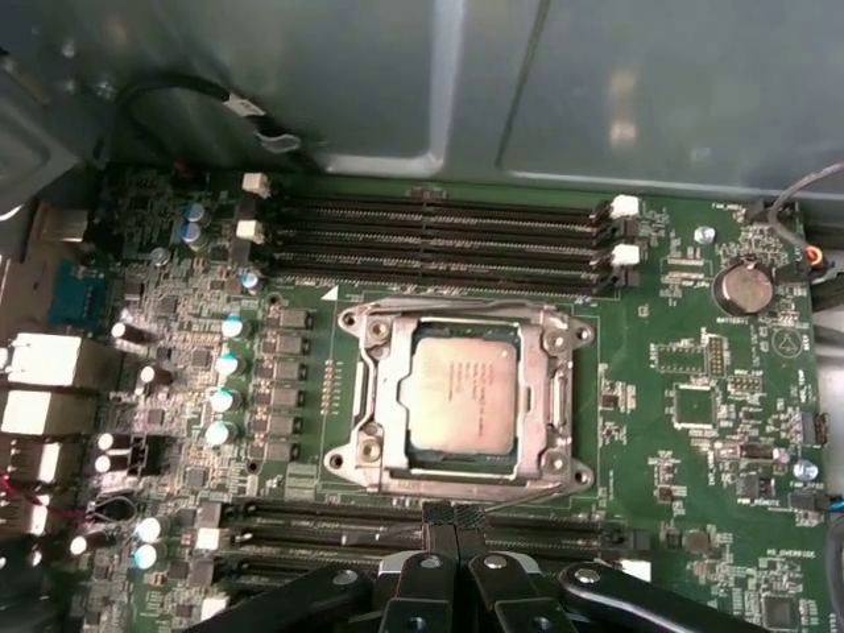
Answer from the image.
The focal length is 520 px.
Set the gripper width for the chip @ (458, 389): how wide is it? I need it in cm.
4.4 centimetres
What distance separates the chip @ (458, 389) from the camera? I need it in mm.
199 millimetres
